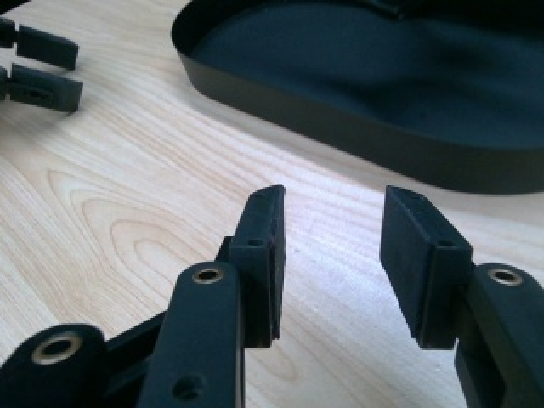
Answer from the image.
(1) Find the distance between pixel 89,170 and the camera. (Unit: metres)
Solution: I'd estimate 0.233 m.
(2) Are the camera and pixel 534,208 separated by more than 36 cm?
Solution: no
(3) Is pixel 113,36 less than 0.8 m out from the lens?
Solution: yes
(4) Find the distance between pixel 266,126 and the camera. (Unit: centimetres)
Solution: Close to 22.3 cm.
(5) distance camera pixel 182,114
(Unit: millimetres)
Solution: Somewhere near 249 mm.
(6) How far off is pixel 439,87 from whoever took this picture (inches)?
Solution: About 8.3 in from the camera.
